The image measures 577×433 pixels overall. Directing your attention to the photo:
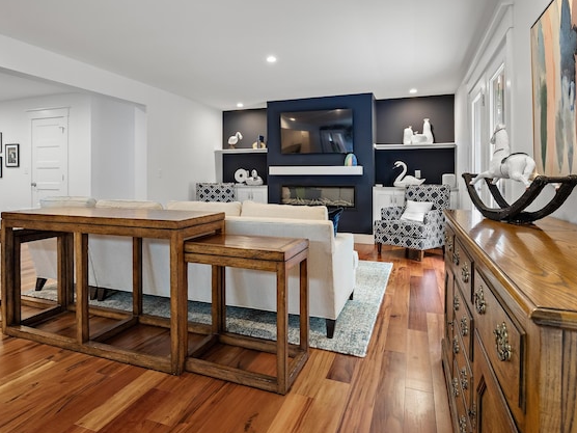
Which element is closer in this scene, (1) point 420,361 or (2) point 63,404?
(2) point 63,404

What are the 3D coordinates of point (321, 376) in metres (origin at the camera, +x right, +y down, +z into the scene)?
(0.16, 0.81, 1.92)

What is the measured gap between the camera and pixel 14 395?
168 centimetres

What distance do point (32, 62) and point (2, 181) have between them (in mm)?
4010

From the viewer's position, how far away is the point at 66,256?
280cm

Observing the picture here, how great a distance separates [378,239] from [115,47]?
383cm

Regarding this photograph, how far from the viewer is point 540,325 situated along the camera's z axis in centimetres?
52

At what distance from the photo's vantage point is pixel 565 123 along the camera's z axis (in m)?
1.57

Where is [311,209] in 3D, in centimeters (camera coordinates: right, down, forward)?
(16, -5, 255)

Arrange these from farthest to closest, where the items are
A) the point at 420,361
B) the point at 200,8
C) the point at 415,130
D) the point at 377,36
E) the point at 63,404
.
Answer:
the point at 415,130 > the point at 377,36 > the point at 200,8 > the point at 420,361 > the point at 63,404

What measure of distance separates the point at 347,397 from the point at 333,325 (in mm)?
640

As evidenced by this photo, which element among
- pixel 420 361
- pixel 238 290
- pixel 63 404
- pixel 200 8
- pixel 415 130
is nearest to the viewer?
pixel 63 404

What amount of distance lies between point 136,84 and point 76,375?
427 cm

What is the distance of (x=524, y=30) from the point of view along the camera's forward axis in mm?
2320

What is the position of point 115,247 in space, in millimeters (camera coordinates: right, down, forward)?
(-1315, 237, 2831)

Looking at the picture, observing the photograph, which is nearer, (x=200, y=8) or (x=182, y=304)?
(x=182, y=304)

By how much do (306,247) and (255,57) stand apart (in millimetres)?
2942

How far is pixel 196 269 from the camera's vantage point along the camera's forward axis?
261 cm

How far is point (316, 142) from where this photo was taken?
6.31 m

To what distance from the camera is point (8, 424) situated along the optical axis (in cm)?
148

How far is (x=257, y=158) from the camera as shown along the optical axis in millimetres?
7375

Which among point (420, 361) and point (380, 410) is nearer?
point (380, 410)

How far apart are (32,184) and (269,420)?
6640 millimetres
